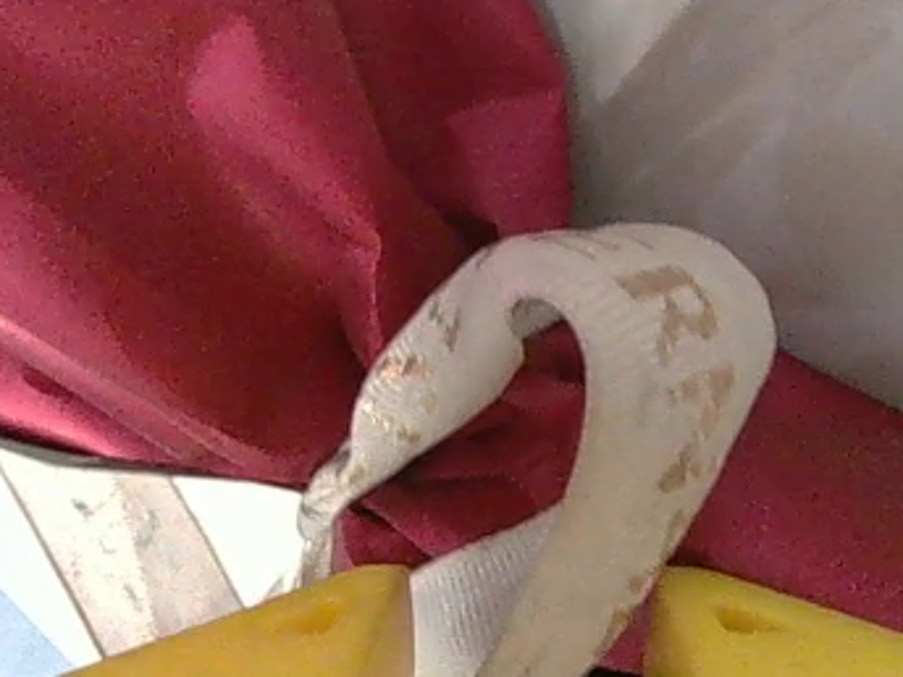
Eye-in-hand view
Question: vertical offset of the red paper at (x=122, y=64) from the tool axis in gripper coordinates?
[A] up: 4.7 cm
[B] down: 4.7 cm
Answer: [A]

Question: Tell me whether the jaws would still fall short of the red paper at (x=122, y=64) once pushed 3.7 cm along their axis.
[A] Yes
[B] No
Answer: [B]

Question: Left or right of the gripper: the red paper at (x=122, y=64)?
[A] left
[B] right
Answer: [A]

